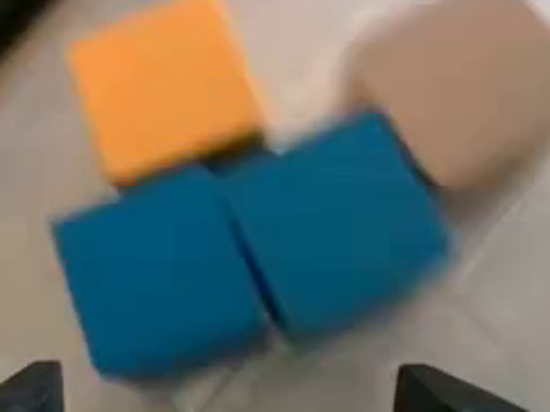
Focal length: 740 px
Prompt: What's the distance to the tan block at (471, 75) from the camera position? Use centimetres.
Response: It's roughly 13.5 centimetres from the lens.

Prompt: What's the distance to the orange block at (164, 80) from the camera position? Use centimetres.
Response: It's roughly 13.1 centimetres from the lens.

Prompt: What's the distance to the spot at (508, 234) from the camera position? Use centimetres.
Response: It's roughly 15.7 centimetres from the lens.

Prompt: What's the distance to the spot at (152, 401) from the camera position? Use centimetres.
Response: It's roughly 14.8 centimetres from the lens.

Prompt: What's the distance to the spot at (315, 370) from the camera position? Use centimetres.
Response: It's roughly 14.9 centimetres from the lens.

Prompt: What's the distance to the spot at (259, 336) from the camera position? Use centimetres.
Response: It's roughly 12.7 centimetres from the lens.

